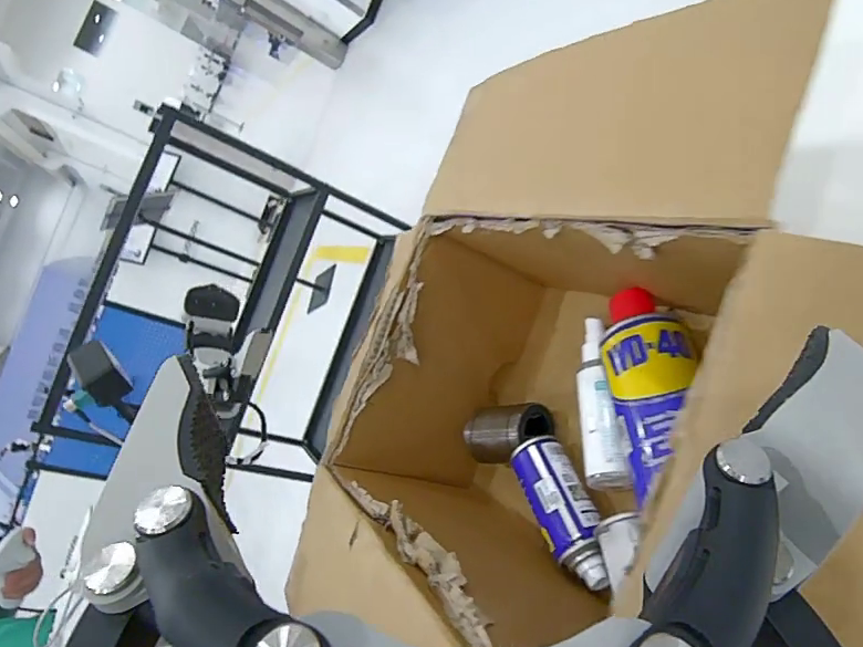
[request] Quick one: is the spray can near (568, 519) under 70 mm wide? (yes/no)
[reply] yes
[request] Longest visible extent of the spray can near (568, 519) (mm)? No need to be exact.
[reply] 117 mm
[request] In the actual world, the box near (622, 158) is how far from the spray can near (568, 519) (mm)? No need to be exact.
[reply] 258 mm
[request] Between the spray can near (568, 519) and the box near (622, 158), which is at greater depth?
[reply] the spray can
